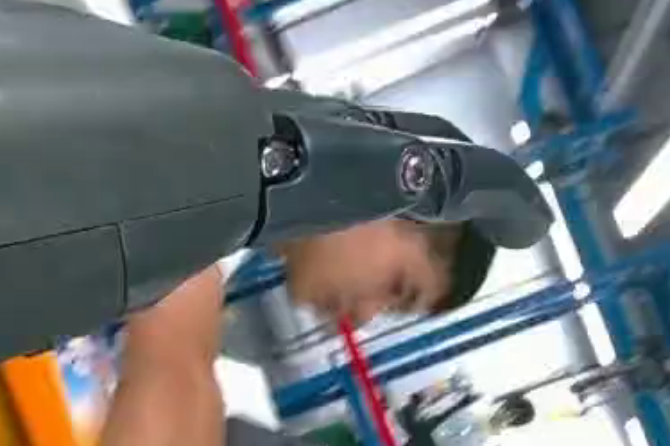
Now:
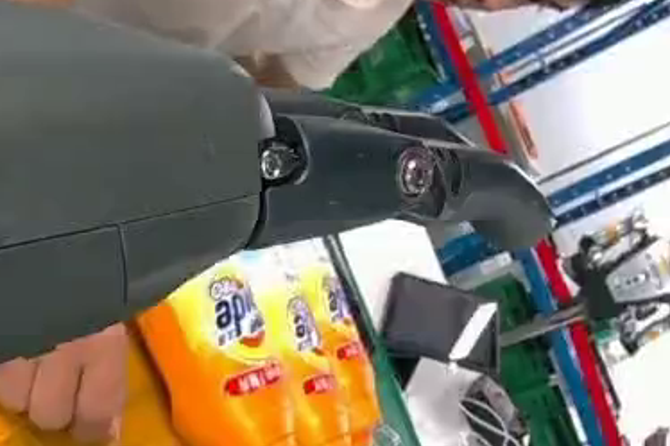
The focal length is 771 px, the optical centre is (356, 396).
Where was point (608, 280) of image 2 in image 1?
[434, 433]
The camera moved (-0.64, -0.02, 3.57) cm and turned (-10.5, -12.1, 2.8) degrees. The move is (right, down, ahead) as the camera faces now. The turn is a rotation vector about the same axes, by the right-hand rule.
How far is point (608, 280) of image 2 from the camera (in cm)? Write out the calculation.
Same point in image 1: (434, 433)
Lens distortion: small
Without the rotation = (434, 433) rotated by (10.5, 12.1, -2.8) degrees = (605, 281)
Parallax in x = 605 - 608 = -3 px, too small to triangulate
Depth ≈ 358.1 cm
